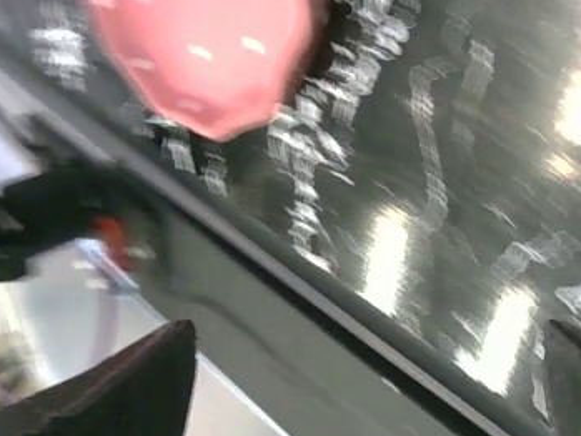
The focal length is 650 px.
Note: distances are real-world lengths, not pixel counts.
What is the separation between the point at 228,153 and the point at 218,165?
0.63 inches

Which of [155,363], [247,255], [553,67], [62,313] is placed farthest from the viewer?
[62,313]

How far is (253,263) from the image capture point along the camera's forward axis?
41.8 cm

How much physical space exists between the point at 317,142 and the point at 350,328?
10.9 cm

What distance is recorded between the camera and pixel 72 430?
9.0cm

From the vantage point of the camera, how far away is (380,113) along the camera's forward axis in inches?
11.29

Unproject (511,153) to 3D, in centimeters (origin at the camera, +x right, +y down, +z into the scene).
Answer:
(8.4, -2.4, 24.1)

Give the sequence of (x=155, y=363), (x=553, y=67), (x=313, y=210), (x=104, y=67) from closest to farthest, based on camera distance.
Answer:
(x=155, y=363) < (x=553, y=67) < (x=313, y=210) < (x=104, y=67)

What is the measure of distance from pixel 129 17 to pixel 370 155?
17.3 cm

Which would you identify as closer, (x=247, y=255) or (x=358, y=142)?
(x=358, y=142)

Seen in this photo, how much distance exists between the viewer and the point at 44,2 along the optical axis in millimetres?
506

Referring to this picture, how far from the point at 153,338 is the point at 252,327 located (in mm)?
320

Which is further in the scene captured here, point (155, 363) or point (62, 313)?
point (62, 313)

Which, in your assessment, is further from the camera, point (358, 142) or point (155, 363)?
point (358, 142)

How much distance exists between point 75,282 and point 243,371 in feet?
0.967

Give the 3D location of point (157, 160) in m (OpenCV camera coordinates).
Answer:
(-0.090, -0.039, 0.465)

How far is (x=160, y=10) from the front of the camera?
0.367m

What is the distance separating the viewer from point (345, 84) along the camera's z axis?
29.7 cm

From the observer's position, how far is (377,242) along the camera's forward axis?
12.58 inches

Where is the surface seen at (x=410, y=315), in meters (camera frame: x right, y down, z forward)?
(0.060, 0.049, 0.321)

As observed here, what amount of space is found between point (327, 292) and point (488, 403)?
11.1 centimetres

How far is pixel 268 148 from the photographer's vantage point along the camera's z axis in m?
0.360

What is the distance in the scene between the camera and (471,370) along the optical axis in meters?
0.302
